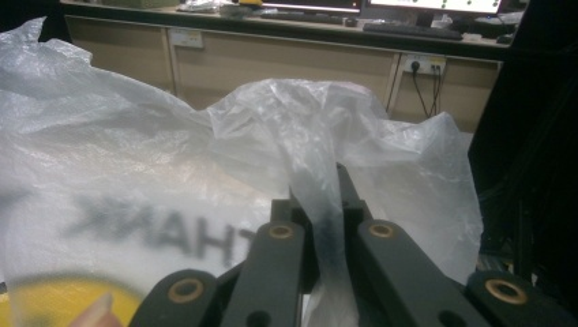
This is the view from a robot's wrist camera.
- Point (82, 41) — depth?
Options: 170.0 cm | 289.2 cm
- 170.0 cm
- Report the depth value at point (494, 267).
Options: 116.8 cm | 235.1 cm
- 116.8 cm
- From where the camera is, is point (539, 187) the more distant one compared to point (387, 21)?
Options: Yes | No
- No
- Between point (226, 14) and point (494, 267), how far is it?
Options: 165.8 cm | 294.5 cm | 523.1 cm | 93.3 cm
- 165.8 cm
